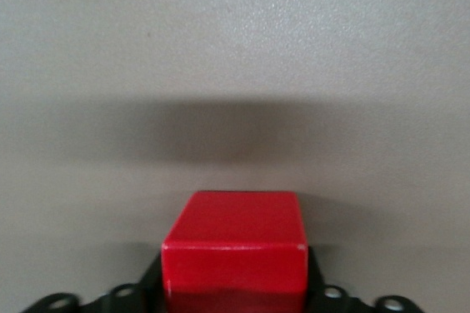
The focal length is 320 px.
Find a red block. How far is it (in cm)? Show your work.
Location: (235, 245)
Edges: (162, 263), (307, 263)
Span in the image = 307 - 162 = 145 px
Real span: about 5.0 cm
Depth = focal length * real span / span in the image = 320 * 5.0 / 145 = 11.0 cm
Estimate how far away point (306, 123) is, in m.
0.143
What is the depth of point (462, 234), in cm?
15.3
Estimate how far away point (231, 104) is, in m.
0.143
